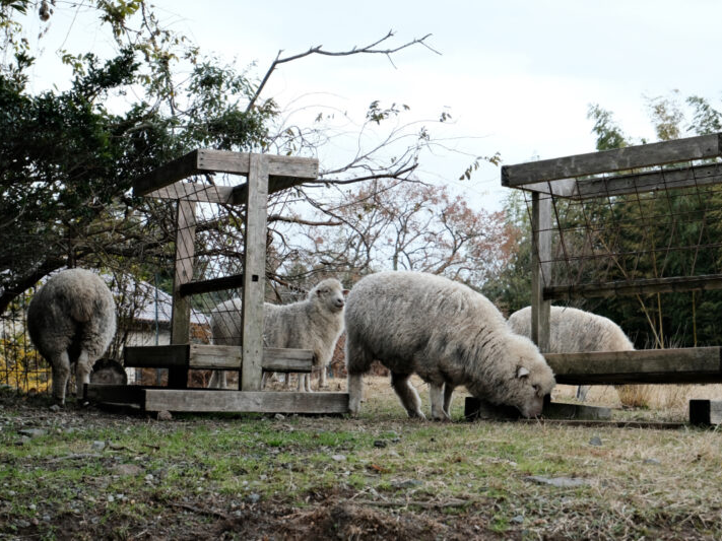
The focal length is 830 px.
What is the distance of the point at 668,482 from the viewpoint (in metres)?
4.25

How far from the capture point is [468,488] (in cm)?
425

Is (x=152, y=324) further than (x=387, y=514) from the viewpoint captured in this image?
Yes

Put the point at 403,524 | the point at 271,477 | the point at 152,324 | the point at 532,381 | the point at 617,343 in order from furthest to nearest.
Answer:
the point at 152,324
the point at 617,343
the point at 532,381
the point at 271,477
the point at 403,524

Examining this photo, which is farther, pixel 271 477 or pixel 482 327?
pixel 482 327

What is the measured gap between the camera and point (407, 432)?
659 cm

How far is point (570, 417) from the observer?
8.14 meters

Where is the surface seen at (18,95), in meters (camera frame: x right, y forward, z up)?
(-3.27, 7.90, 1.67)

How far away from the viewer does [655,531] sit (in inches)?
144

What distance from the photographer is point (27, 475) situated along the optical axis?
4.50 meters

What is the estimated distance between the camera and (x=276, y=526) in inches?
153

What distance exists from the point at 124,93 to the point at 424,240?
13.3 metres

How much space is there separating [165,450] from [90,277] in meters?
4.18

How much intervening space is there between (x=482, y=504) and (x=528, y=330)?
8871 millimetres

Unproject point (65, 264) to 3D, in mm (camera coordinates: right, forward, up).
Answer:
(-3892, 10898, 80)

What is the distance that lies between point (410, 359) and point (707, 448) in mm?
3425

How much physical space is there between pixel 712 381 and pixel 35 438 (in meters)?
5.58

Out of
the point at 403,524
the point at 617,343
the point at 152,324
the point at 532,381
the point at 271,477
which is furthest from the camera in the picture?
the point at 152,324

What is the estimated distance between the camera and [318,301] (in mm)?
12515

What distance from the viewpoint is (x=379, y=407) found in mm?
9958

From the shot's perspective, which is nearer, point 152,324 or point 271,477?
point 271,477

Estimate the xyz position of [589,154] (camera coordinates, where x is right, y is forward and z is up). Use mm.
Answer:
(2126, 7782, 1077)

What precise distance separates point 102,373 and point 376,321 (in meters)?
4.03
